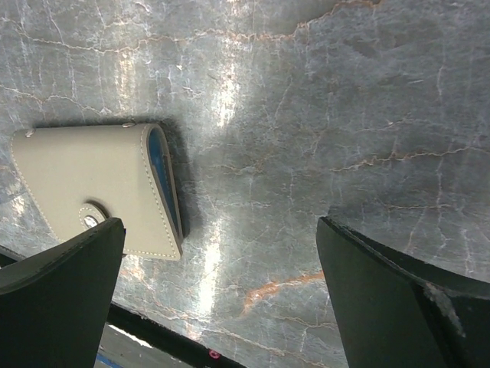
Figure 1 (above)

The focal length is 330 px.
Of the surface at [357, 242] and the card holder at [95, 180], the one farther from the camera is the card holder at [95, 180].
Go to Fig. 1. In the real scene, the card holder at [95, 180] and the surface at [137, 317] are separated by 15.0 cm, point to point.
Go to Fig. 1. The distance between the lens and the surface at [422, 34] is 11.3 cm.
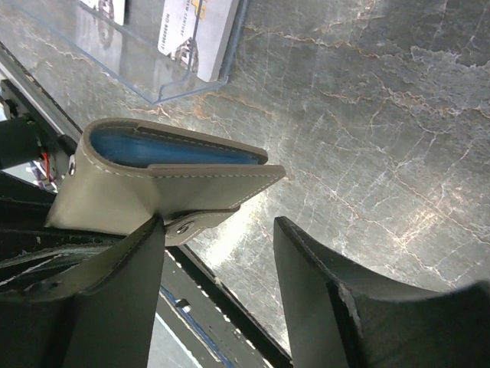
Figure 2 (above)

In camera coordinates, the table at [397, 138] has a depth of 17.9 cm.
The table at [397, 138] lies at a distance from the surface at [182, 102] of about 16.2 cm.
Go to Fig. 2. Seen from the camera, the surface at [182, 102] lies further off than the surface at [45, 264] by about 11.5 cm.
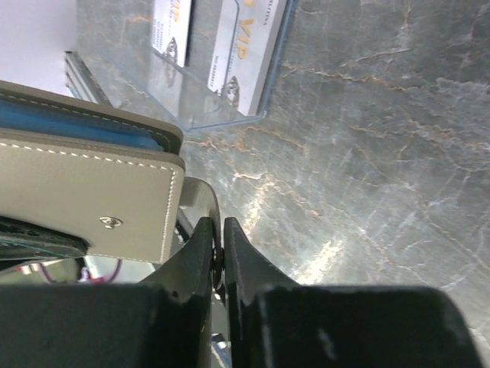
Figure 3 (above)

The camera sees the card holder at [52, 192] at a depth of 11.0 cm.
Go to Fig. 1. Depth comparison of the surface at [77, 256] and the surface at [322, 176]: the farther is the surface at [322, 176].
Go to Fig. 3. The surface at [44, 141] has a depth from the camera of 8.7 cm.
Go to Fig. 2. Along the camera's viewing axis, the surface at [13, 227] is 11.9 cm out.
